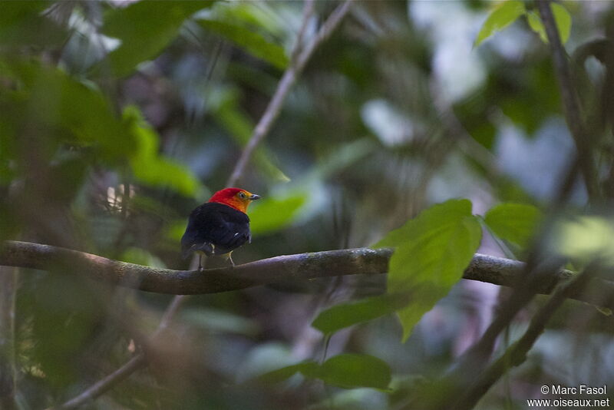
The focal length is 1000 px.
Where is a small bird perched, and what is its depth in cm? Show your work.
Position in the image: (219, 225)
Edge pixels: (184, 258), (249, 193)
Size in the image = √((249 − 184)² + (258 − 193)²) = 92 px
True size ≈ 9.2 cm
Depth = focal length × true size / size in the image = 1000 × 9.2 / 92 = 100.0 cm
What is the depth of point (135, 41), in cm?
74.7
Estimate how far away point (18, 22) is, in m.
0.688
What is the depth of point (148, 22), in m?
0.742
